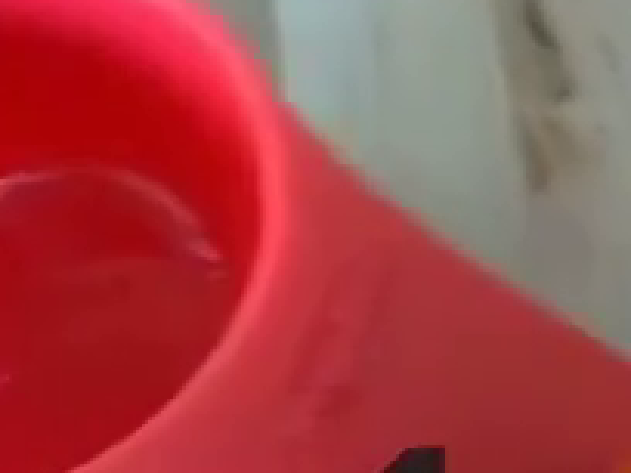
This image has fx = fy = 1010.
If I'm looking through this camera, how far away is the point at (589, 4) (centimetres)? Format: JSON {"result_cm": 20.8}
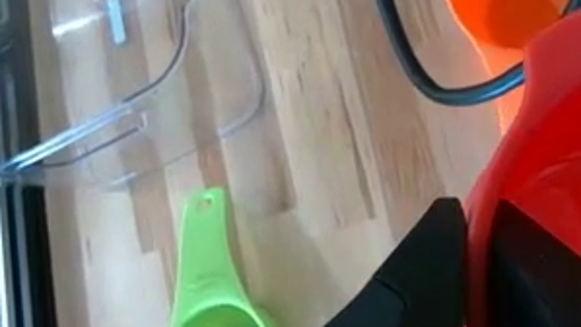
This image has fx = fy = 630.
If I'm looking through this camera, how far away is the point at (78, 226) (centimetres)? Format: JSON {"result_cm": 46.9}
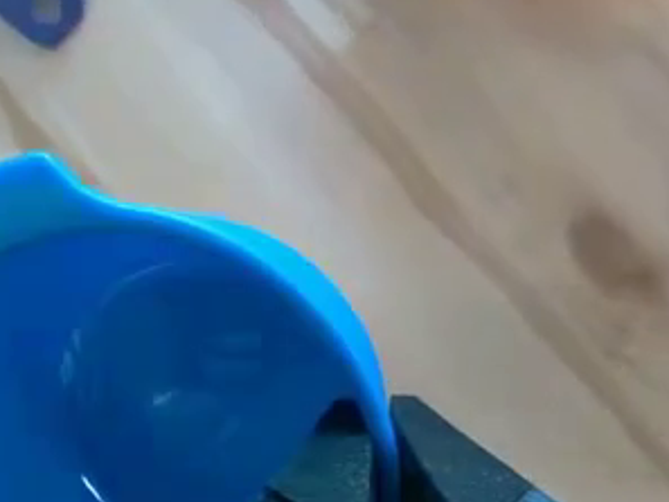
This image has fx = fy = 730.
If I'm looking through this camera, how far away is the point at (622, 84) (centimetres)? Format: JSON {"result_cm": 22.7}
